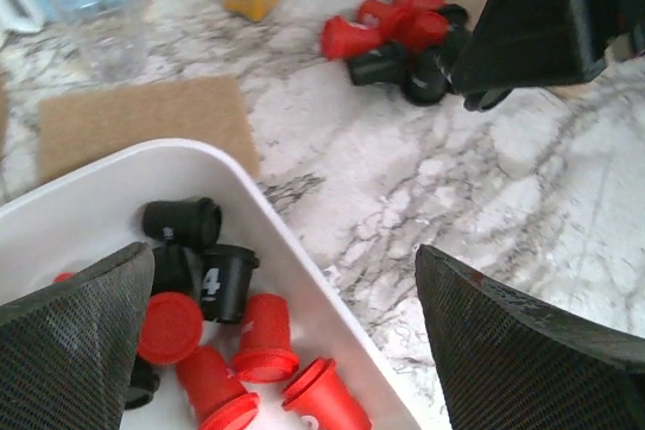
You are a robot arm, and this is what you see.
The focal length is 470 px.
Fingertips to the white basket located at <67, 225>, what's the distance?
1: 10.4 centimetres
2: 3.9 centimetres
3: 16.9 centimetres
4: 6.3 centimetres
3
